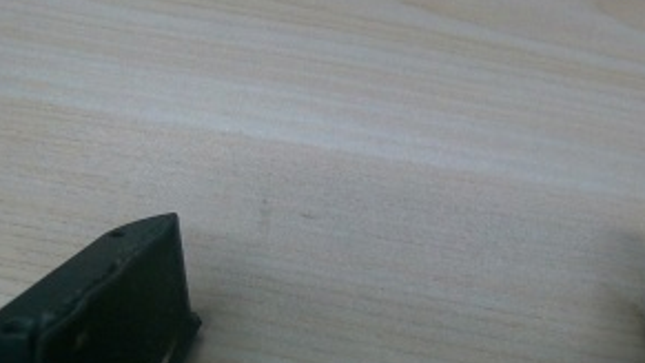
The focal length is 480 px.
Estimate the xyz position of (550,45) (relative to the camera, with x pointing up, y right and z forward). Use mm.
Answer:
(38, 64, 129)

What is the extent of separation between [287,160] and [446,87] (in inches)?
1.81

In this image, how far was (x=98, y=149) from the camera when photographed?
124 millimetres

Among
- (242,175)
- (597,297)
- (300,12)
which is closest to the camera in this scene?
(597,297)

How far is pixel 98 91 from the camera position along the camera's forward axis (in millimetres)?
133

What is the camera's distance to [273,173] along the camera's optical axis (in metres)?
0.12

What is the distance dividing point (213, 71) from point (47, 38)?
1.95 inches

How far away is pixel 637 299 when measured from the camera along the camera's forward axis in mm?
94

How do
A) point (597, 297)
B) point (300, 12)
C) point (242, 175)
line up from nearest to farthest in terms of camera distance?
1. point (597, 297)
2. point (242, 175)
3. point (300, 12)

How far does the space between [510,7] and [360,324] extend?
0.333 feet

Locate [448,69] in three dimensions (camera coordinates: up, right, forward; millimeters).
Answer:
(30, 34, 128)

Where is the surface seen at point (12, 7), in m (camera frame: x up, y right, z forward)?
(0.050, -0.089, 0.151)

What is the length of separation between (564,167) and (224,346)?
0.284 feet

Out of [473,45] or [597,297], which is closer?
[597,297]

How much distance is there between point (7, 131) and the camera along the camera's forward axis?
5.06 inches

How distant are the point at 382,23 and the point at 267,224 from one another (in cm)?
6.8

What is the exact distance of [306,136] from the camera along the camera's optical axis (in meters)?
0.12

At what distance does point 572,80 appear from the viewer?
0.403ft

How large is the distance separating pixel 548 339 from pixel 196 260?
0.248 ft

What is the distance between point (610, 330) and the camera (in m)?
0.09

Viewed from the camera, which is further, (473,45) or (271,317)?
(473,45)

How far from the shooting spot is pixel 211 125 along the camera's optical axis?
4.90 inches

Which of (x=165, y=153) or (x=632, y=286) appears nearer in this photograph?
(x=632, y=286)
